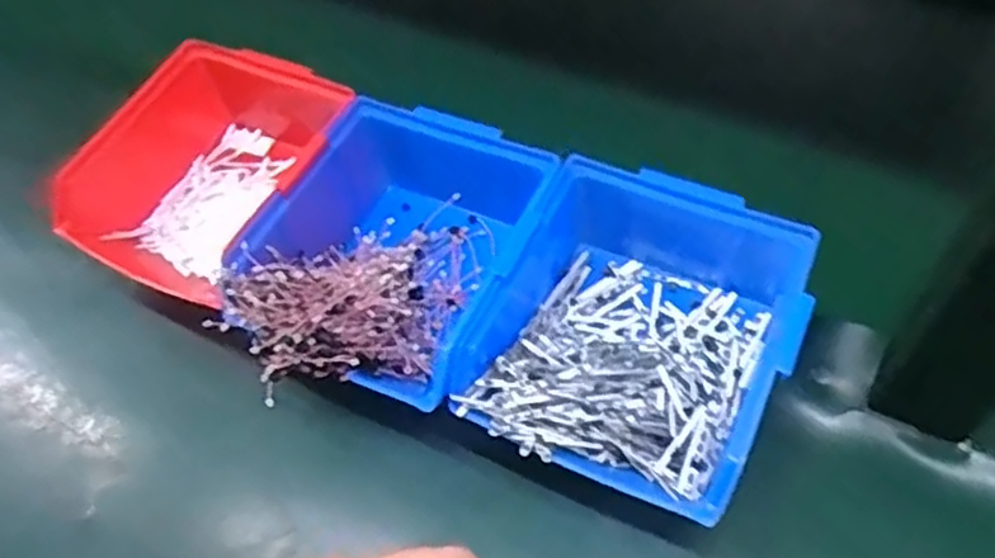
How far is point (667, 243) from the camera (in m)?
0.330
